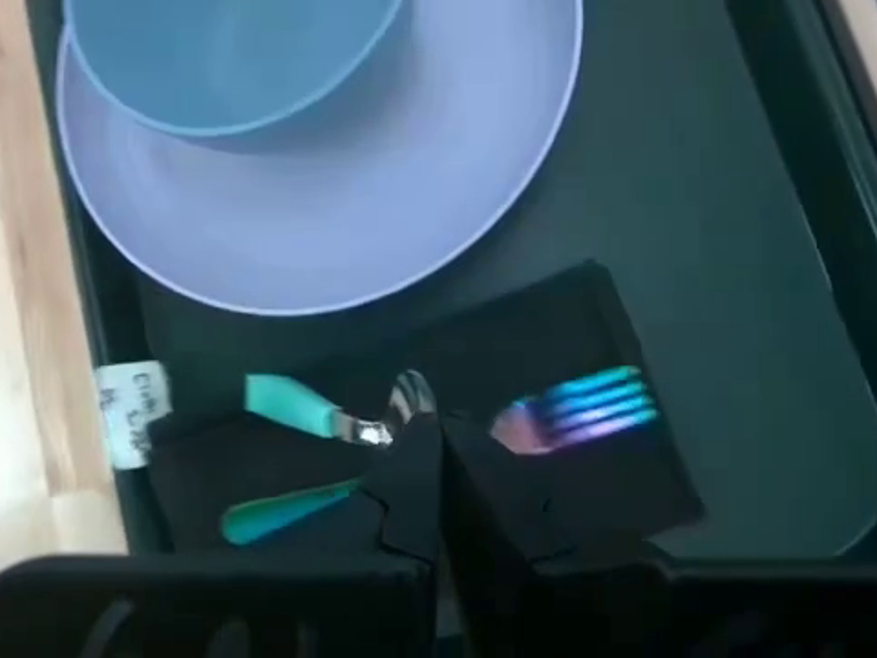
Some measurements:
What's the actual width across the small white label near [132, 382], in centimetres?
3
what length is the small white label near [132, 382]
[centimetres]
5
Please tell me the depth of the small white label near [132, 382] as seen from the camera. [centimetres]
29
